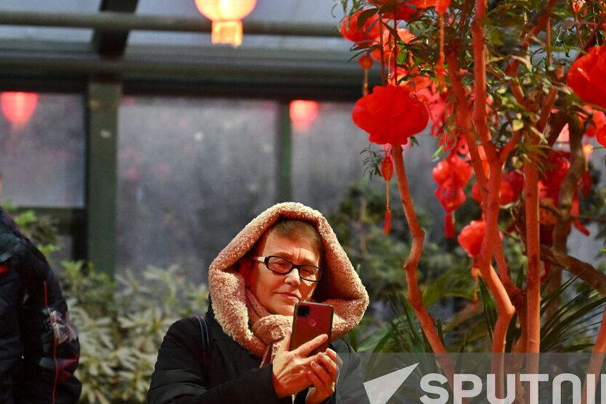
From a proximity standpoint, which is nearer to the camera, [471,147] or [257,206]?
[471,147]

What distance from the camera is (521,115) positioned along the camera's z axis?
1990mm

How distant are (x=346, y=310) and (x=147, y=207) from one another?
496 cm

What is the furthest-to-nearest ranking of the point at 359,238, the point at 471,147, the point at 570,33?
1. the point at 359,238
2. the point at 570,33
3. the point at 471,147

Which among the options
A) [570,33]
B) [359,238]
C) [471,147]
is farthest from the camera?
[359,238]

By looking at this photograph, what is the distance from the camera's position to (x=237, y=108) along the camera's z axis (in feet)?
23.4

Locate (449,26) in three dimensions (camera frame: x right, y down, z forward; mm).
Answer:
(271, -325, 1960)

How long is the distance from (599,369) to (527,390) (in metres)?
0.16

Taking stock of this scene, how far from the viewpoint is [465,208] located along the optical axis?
20.4 ft

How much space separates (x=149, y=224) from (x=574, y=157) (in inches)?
152

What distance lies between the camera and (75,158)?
685cm

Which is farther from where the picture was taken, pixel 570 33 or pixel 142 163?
pixel 142 163

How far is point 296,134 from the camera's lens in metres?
7.16

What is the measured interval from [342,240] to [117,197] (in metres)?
1.55

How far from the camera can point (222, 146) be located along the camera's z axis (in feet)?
23.3

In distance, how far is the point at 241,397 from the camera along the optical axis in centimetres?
187

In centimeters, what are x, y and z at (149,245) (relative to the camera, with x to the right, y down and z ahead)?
(-100, 28, 695)

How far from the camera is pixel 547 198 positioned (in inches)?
151

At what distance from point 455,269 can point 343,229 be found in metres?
2.40

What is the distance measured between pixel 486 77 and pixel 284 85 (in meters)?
4.96

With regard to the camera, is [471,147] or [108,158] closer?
[471,147]

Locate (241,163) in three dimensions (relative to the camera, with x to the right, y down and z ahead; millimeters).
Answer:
(-412, -255, 7111)

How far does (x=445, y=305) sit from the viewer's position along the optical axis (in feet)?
22.9
